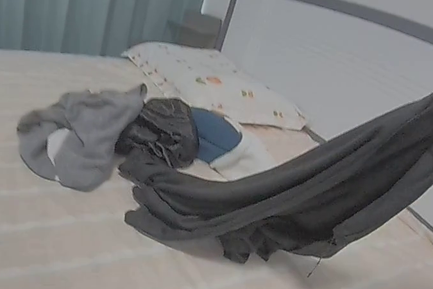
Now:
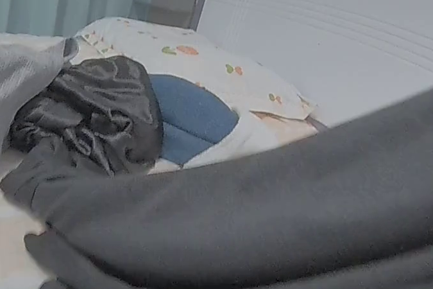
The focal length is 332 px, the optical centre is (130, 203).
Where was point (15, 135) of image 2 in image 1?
[119, 143]
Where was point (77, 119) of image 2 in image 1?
[154, 137]
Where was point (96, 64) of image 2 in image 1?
[161, 103]
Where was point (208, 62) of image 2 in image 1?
[228, 89]
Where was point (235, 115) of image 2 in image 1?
[240, 135]
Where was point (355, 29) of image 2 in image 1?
[340, 62]
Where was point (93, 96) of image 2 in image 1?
[162, 124]
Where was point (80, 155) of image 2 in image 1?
[156, 156]
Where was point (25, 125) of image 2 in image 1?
[126, 139]
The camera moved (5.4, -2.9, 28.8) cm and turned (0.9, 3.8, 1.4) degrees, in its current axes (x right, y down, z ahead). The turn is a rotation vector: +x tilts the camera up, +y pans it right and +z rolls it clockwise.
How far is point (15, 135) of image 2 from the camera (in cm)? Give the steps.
Match in image 1: (119, 143)
Lens distortion: too large to triangulate
Estimated depth ≈ 32.3 cm
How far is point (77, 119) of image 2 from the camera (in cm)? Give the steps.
Match in image 1: (154, 137)
Lens distortion: small
With the camera's turn undone = (154, 137) rotated by (-0.9, -3.8, -1.4) degrees = (130, 142)
Disparity in x = 130 − 77 = 53 px
Pixels from centre = 130 − 130 = 0 px
Depth = (focal length × move right − pixels from centre × move ahead) ÷ disparity = (332 × 5.4 − 0 × 28.8) ÷ 53 = (1792.8 − 0) ÷ 53 = 1792.8 ÷ 53 = 33.8 cm
